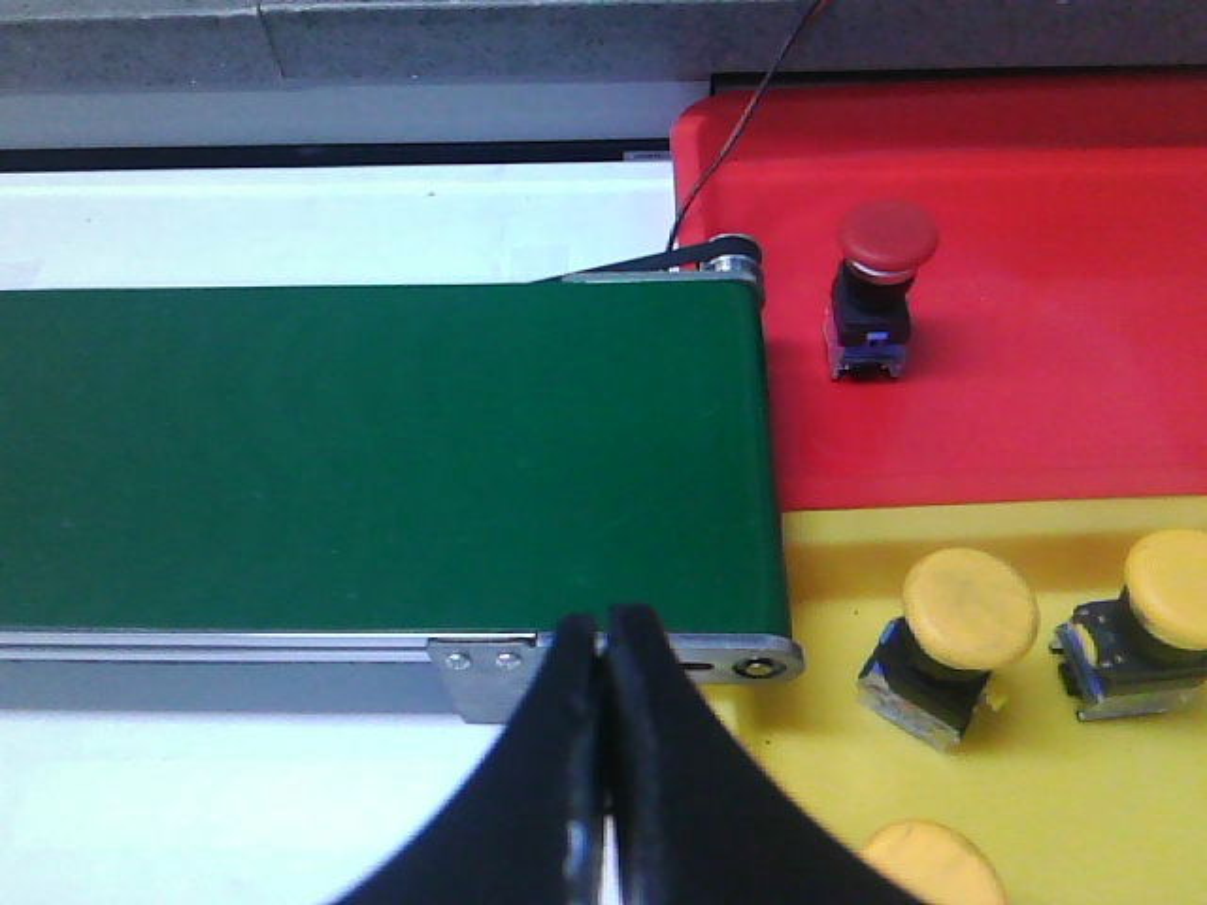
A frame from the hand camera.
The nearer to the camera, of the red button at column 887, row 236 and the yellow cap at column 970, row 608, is the yellow cap.
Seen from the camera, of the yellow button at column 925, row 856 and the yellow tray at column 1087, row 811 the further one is the yellow tray.
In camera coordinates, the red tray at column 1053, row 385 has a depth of 40.3 cm.
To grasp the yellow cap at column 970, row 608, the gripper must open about 3.6 cm.
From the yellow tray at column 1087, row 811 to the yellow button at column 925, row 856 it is 10.7 cm.
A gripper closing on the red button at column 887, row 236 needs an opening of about 3.7 cm.
